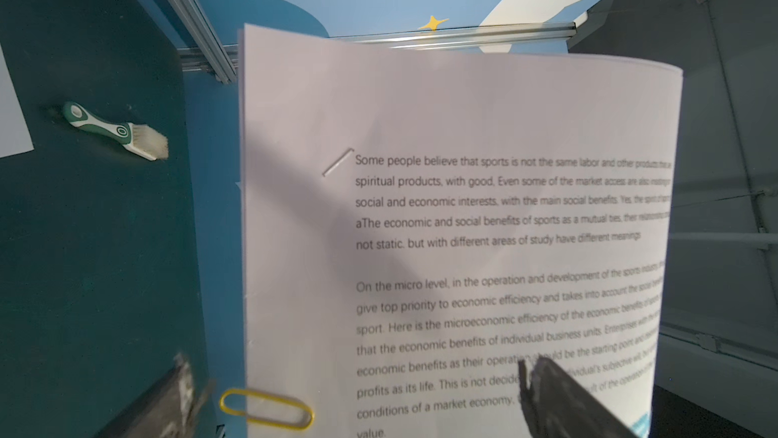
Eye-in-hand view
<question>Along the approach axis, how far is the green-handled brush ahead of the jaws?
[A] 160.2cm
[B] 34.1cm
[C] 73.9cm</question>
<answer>B</answer>
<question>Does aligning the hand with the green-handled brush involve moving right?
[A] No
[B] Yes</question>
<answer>A</answer>
